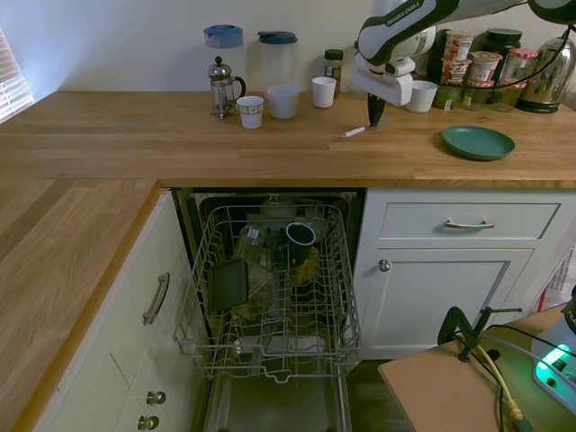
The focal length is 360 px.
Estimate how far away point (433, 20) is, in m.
0.639
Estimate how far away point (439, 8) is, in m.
0.619
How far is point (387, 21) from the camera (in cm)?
71.3
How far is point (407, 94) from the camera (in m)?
0.909
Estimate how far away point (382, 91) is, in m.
0.949
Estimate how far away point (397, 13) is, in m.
0.689
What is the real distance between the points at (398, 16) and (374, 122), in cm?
37.3
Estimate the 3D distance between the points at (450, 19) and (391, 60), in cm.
16.7
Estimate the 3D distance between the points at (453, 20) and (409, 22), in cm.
7.8
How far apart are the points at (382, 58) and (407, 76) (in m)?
0.158
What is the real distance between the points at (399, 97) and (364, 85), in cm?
13.0
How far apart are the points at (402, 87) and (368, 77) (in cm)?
12.2
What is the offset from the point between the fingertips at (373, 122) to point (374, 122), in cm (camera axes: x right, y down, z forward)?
-0.1, 0.4, -1.4
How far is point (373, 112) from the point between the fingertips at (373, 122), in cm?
3.5
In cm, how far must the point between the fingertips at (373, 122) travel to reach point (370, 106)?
5.3
